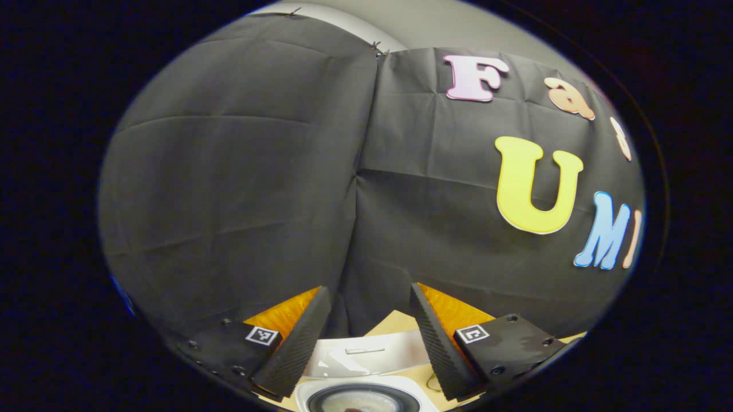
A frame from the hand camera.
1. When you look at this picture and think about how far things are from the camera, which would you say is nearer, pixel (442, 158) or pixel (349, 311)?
pixel (442, 158)
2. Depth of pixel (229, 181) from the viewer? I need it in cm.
41.7
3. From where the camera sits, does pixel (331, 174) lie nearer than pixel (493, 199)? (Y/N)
N
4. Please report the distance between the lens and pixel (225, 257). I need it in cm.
43.3
